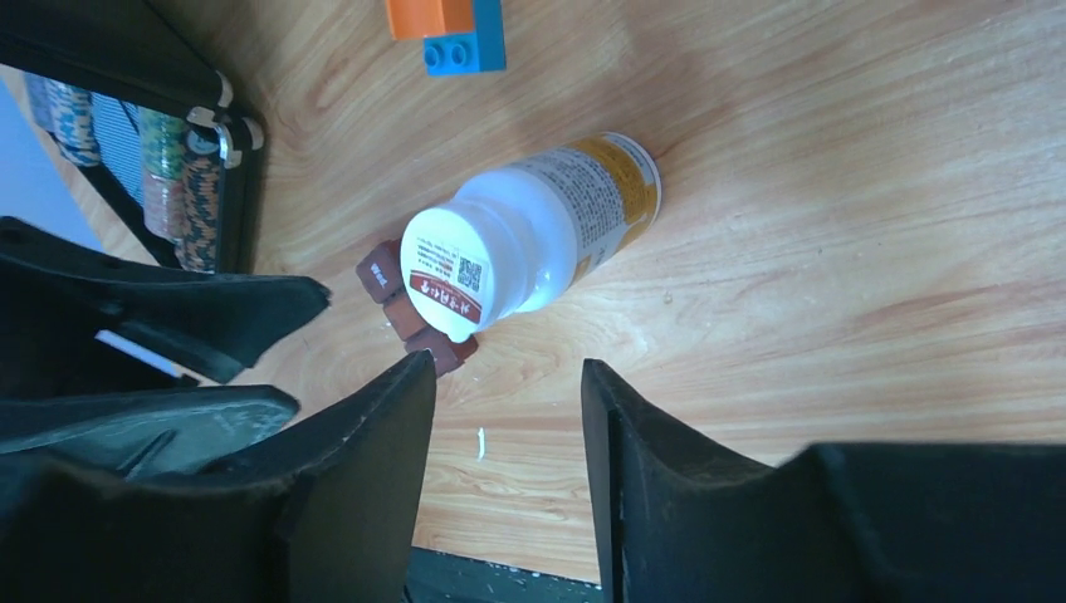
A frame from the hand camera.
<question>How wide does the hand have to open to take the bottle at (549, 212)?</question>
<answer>The true width of the bottle at (549, 212) is 1.8 inches.</answer>
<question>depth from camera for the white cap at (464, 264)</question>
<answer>As far as I can tell, the white cap at (464, 264) is 6.1 inches from the camera.</answer>
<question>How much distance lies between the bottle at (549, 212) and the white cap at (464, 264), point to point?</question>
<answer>The real-world distance between the bottle at (549, 212) and the white cap at (464, 264) is approximately 1.3 inches.</answer>
